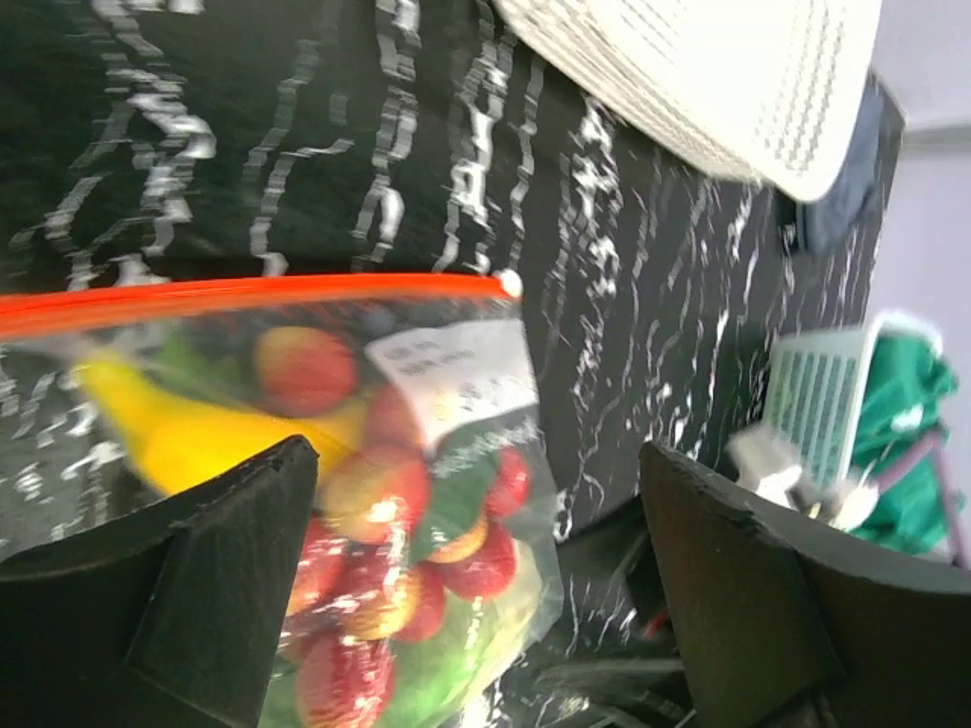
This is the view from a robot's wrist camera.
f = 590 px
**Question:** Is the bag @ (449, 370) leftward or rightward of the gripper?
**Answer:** Left

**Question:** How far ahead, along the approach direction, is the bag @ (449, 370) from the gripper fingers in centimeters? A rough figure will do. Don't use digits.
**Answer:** Eight centimetres

